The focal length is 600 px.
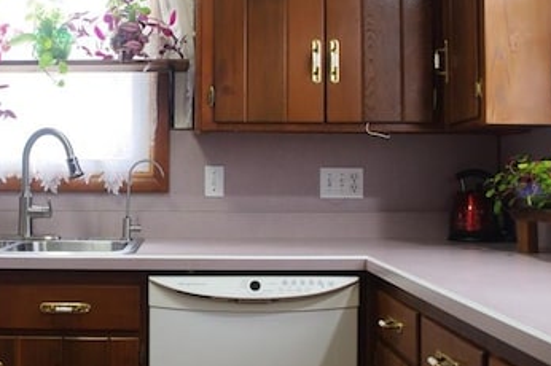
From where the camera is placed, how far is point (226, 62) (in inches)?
85.6

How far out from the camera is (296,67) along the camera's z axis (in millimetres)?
2219

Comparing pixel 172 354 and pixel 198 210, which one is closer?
pixel 172 354

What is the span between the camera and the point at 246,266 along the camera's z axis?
6.05ft

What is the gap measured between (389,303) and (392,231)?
0.81m

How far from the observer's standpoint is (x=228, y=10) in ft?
7.11

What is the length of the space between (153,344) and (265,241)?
694 millimetres

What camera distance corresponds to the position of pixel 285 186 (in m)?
2.49

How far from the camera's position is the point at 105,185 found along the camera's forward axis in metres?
2.35

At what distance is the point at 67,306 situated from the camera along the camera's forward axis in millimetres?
1788

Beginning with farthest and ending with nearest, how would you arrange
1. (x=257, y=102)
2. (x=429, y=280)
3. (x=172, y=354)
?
(x=257, y=102), (x=172, y=354), (x=429, y=280)

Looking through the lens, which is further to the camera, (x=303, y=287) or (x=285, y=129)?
(x=285, y=129)

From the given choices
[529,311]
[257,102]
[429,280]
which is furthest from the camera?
[257,102]

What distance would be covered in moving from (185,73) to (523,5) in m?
1.23

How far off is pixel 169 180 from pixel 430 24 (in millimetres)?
1162

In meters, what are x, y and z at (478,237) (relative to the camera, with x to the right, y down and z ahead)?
(0.74, 0.20, 2.38)

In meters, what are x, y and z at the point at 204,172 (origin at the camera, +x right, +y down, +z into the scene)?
(-0.29, -0.04, 2.44)

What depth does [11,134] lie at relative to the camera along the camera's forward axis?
90.6 inches

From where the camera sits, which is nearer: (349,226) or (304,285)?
(304,285)

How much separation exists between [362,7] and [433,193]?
83 centimetres

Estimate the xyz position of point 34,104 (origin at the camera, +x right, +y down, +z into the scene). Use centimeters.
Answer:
(-98, -32, 231)

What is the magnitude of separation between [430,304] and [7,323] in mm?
1226

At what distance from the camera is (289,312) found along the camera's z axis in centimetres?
186
